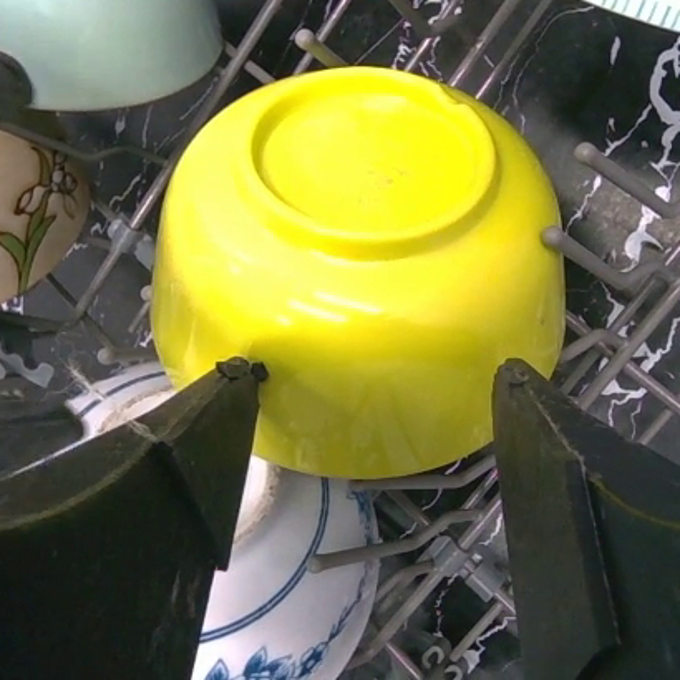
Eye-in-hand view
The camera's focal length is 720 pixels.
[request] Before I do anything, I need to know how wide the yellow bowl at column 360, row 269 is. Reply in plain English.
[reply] Just about 9.4cm.
